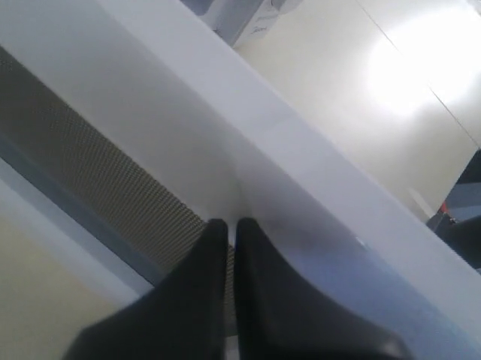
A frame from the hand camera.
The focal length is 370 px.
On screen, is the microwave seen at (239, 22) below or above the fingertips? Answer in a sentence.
The microwave seen at (239, 22) appears above the fingertips in the frame.

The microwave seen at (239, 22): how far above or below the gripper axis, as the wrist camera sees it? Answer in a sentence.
Shift 7.4 centimeters up to line up.

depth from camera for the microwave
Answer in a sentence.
The microwave sits about 42.7 centimeters away.

